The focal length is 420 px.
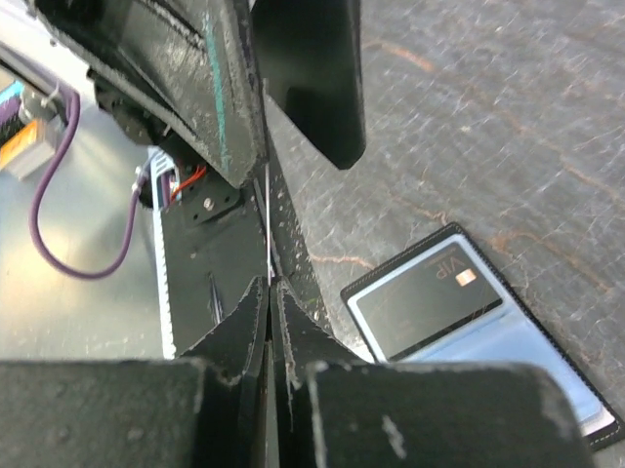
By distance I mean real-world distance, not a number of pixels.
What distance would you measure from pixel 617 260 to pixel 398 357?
0.146m

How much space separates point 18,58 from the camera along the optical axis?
61.2 centimetres

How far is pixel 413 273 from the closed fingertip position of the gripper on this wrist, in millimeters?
187

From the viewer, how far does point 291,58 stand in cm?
16.1

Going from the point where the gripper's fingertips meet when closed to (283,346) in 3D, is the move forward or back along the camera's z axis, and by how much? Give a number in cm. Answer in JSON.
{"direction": "back", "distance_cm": 6.5}

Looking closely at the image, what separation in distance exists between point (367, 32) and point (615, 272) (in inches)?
12.89

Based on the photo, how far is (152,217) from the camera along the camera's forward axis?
0.472 metres

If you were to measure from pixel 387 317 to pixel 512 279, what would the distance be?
86mm

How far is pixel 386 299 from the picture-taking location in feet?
1.030

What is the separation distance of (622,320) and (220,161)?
0.262 meters

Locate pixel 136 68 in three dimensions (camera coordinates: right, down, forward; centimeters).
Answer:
(-5.1, -4.8, 11.8)

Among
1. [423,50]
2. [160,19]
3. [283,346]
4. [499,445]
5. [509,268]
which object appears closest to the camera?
[499,445]

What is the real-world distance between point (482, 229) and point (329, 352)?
26.6 centimetres

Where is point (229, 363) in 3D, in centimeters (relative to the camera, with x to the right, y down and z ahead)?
(-1.5, 2.3, 7.3)

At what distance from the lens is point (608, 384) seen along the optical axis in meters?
0.250

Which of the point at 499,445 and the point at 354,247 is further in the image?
the point at 354,247

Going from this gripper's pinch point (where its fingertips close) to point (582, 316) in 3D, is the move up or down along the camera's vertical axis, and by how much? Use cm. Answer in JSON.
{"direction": "down", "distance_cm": 3.2}

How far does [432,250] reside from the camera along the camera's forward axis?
317 mm

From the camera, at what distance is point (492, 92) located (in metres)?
0.362

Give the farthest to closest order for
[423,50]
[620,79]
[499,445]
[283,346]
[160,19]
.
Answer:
[423,50] > [620,79] > [160,19] > [283,346] > [499,445]

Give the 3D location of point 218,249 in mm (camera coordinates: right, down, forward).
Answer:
(-93, 15, 408)

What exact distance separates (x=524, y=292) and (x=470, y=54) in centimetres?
22.4

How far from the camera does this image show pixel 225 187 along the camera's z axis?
16.99 inches

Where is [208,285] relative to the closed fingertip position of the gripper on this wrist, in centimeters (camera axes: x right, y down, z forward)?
(-8.4, 3.1, 24.3)

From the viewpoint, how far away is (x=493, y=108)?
356mm

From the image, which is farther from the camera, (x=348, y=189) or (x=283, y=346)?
(x=348, y=189)

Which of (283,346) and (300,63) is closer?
(283,346)
